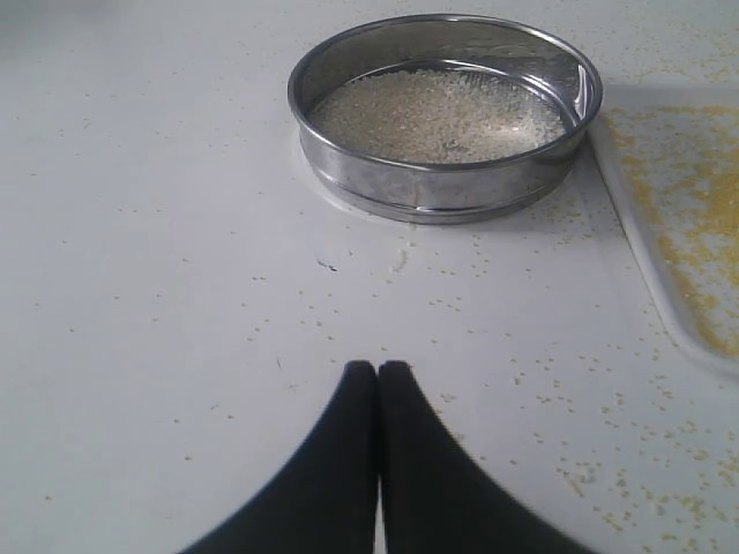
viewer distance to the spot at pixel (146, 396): 27.2 centimetres
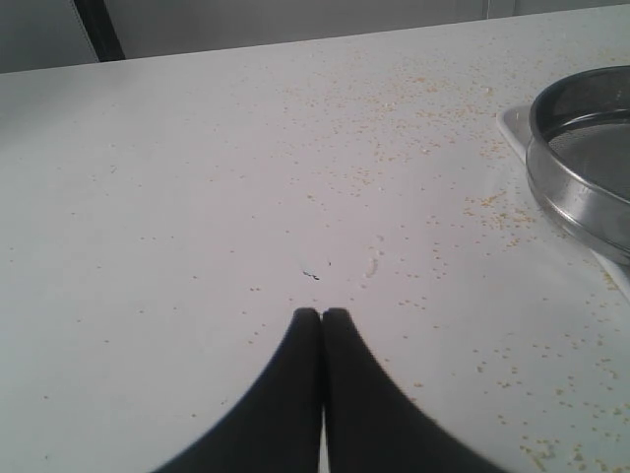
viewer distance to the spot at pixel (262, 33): 122.6 centimetres
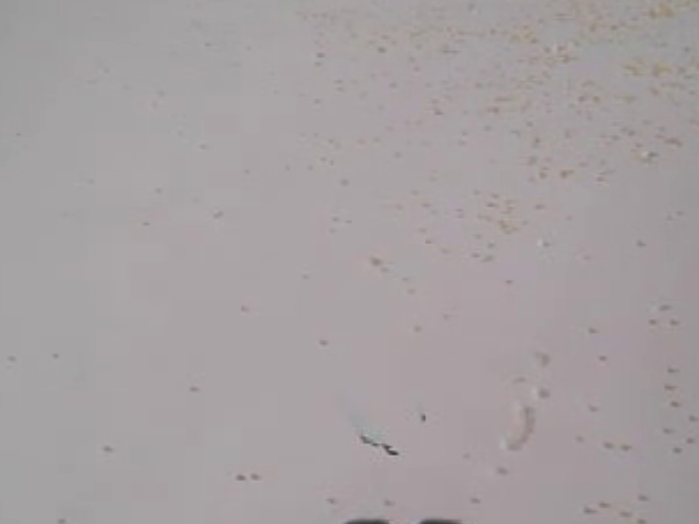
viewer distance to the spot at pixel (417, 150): 46.8 centimetres
